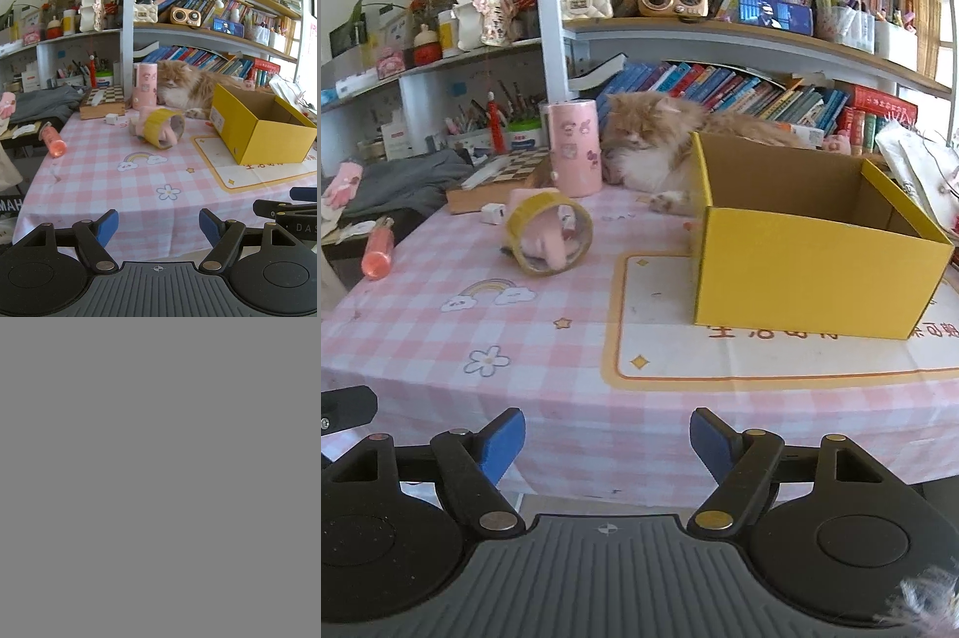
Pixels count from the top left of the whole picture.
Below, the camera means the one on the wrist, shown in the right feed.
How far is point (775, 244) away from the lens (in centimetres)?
25.6

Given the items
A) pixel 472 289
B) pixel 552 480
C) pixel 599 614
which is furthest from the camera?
pixel 472 289

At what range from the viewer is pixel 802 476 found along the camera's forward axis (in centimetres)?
7.7

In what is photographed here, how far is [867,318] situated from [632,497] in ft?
0.950

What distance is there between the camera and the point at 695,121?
1.800ft

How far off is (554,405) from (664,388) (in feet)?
0.268

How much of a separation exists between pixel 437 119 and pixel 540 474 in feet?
3.118

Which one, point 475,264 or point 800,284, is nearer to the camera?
point 800,284

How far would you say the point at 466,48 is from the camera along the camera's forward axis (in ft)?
1.654

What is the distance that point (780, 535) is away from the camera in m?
0.052

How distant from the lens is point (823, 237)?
0.807 feet

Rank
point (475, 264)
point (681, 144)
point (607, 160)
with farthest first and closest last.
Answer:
point (607, 160), point (681, 144), point (475, 264)

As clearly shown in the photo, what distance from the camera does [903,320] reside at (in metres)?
0.290

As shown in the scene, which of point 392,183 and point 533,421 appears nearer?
point 533,421

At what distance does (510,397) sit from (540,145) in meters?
0.679

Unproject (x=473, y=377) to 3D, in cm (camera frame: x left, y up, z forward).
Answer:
(13.2, -4.7, 26.8)

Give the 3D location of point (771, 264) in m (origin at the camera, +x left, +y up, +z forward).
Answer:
(-0.103, 0.042, 0.270)

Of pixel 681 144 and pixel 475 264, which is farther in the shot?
pixel 681 144

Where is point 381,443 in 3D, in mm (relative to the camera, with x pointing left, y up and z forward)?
(62, -31, 70)

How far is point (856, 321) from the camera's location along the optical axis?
0.298 metres

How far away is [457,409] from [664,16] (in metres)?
0.728

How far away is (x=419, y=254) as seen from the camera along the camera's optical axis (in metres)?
0.436

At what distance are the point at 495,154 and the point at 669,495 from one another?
0.730 metres
